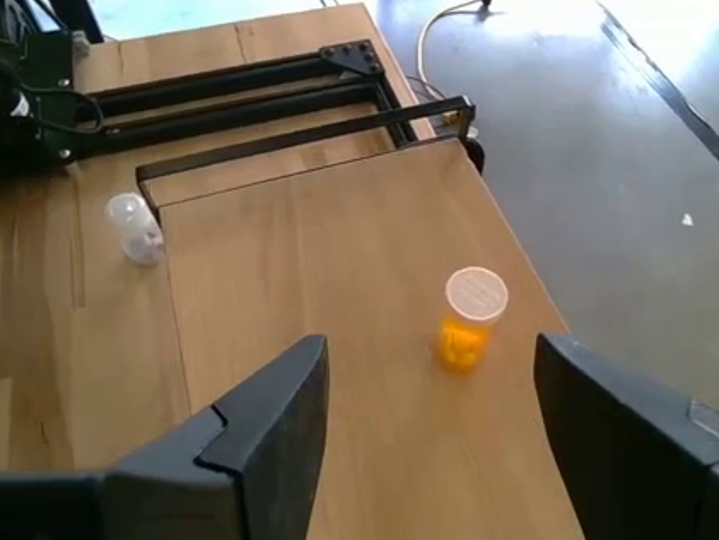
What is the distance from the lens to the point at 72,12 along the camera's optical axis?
1.319 metres

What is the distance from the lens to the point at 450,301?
23.0cm

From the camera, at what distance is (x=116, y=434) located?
409 millimetres

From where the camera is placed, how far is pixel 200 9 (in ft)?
6.863

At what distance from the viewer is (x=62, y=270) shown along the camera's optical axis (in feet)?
1.594

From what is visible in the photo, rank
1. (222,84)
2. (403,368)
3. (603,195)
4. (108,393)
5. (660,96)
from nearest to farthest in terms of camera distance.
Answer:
(403,368), (108,393), (222,84), (603,195), (660,96)

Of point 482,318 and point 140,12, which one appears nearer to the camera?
point 482,318

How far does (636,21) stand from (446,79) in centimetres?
85.8

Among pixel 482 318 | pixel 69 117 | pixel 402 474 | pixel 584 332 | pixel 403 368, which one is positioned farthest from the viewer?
pixel 584 332

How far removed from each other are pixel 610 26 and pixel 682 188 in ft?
2.679

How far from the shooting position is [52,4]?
1.283 meters

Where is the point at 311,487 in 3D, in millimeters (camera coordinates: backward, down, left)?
(-91, 35, 8)

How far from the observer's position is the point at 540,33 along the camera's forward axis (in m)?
2.027

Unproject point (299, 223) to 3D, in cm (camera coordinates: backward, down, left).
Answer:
(-32.8, -2.8, 3.5)

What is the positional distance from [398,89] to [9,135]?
0.380 m

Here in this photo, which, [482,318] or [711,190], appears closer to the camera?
[482,318]

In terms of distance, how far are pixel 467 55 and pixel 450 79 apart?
0.155 m

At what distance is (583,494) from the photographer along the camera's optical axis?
8.5 centimetres

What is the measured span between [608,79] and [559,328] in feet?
6.273

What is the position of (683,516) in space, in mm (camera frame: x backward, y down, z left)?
(-61, 28, -37)

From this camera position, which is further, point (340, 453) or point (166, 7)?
point (166, 7)

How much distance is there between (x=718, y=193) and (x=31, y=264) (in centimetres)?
178.1

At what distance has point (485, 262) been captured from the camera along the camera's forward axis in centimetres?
31.2
